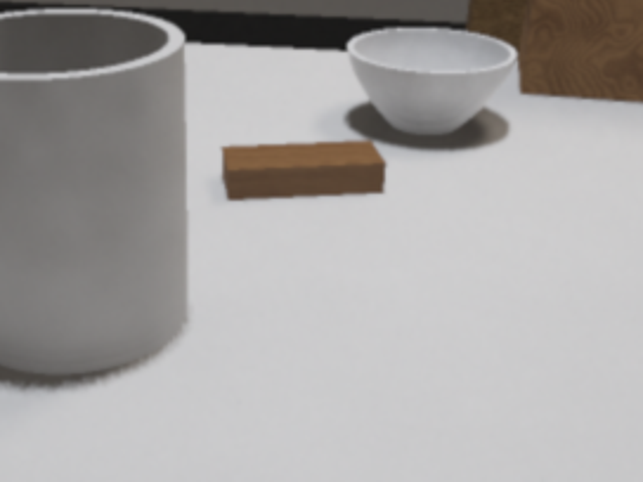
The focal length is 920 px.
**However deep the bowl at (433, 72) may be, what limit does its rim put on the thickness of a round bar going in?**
3.4 inches.

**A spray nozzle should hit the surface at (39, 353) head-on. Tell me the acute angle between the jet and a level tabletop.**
1°.

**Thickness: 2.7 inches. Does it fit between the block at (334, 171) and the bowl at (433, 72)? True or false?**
False.

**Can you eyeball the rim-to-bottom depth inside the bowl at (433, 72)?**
1.5 inches.

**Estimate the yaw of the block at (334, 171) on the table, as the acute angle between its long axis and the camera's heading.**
78°.

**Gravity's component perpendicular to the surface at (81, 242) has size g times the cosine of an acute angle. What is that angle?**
89°.

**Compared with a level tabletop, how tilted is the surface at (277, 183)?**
90°.

